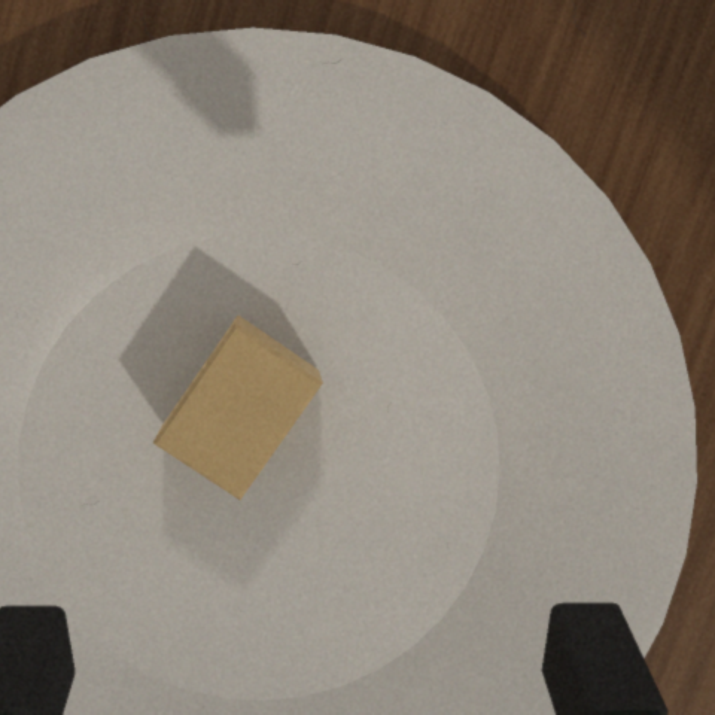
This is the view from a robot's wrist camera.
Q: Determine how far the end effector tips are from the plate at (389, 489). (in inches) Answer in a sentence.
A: From the end effector fingertips to the plate at (389, 489) it is 4.3 in.
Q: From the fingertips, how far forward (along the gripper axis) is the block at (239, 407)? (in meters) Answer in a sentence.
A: The forward distance from the fingertips along the gripper's axis to the block at (239, 407) is 0.085 m.
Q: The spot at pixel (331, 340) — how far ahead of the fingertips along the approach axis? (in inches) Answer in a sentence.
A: To be level with the spot at pixel (331, 340), the gripper must still advance 4.3 in.
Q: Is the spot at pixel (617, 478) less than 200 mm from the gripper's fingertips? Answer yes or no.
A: yes
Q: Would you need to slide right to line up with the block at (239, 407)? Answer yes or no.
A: no
